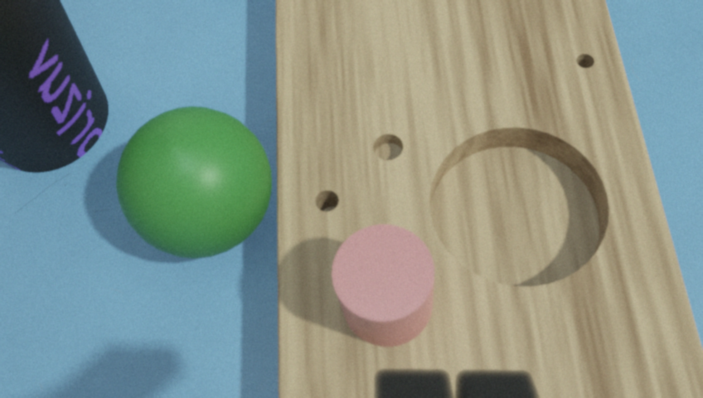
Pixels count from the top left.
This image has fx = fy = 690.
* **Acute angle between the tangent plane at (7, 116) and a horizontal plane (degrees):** 83
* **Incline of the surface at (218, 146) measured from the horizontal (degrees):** 35
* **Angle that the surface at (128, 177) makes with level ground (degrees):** 40
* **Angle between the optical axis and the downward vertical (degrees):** 26
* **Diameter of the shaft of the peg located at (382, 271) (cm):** 2
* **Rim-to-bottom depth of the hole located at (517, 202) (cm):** 1
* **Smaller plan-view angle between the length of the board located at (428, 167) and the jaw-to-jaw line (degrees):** 86
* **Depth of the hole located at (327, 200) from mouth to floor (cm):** 1
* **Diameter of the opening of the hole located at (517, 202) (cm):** 5
